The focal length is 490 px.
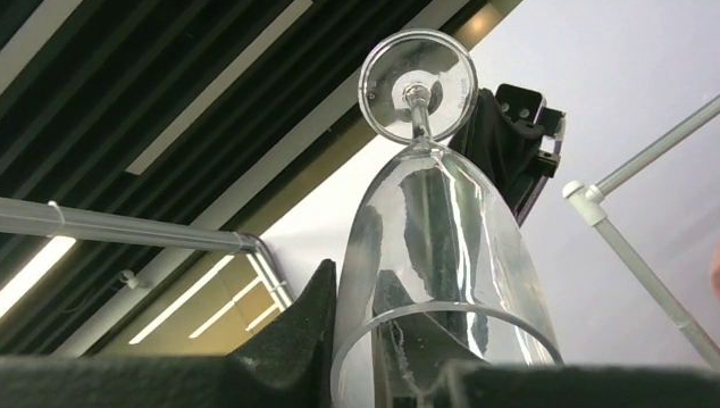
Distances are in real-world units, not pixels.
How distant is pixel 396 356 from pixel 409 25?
8.934 ft

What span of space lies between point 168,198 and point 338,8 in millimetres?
1340

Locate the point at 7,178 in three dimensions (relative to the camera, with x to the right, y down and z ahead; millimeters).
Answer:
(-1447, -102, 1999)

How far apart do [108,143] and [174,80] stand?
0.406m

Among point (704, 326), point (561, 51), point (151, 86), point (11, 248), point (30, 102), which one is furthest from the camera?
point (11, 248)

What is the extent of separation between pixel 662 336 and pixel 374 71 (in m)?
0.712

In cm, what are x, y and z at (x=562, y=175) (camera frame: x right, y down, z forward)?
(35.1, -4.9, 84.9)

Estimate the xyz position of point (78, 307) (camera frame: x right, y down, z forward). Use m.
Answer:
(-1.788, 0.658, 3.092)

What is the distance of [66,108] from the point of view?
189.1cm

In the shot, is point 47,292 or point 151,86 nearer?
point 151,86

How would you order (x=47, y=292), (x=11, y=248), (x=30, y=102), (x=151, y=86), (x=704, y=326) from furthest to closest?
(x=47, y=292), (x=11, y=248), (x=151, y=86), (x=30, y=102), (x=704, y=326)

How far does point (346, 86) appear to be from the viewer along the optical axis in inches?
104.59

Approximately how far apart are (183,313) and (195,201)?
2.610 ft

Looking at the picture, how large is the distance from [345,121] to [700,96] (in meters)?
2.017

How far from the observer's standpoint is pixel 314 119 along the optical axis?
269.4 centimetres

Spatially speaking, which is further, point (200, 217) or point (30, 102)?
point (200, 217)

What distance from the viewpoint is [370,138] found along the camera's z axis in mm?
2722

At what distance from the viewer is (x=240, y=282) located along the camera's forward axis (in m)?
2.996

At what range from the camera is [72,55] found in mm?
1745

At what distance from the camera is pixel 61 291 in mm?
2871

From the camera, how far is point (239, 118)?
2477 mm

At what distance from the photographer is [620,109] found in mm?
831

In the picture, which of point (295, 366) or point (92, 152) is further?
point (92, 152)
